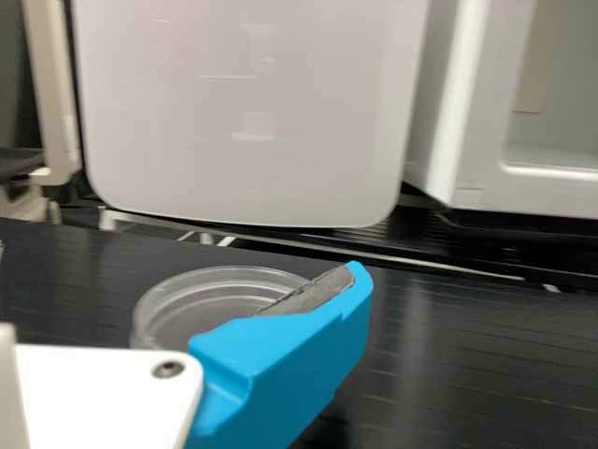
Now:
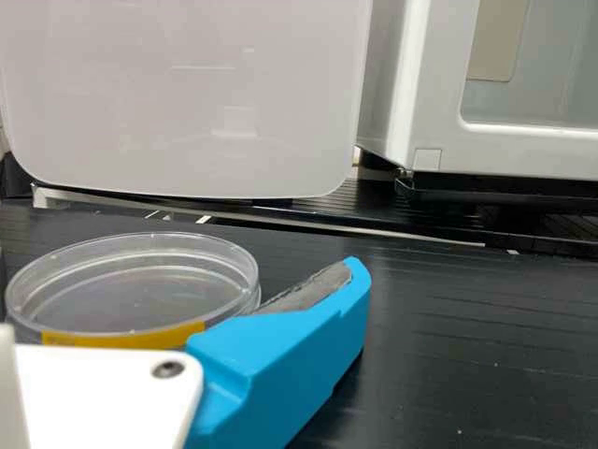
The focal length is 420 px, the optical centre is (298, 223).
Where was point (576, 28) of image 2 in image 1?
out of view
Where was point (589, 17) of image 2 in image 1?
out of view
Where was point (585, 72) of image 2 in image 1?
out of view
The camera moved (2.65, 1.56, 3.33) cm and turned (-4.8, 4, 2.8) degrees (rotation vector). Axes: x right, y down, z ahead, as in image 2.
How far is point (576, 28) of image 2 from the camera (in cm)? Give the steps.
Same point in image 1: out of view, so can't triangulate
Estimated depth ≈ 50.2 cm
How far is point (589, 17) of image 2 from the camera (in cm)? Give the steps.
Same point in image 1: out of view, so can't triangulate
Estimated depth ≈ 49.0 cm
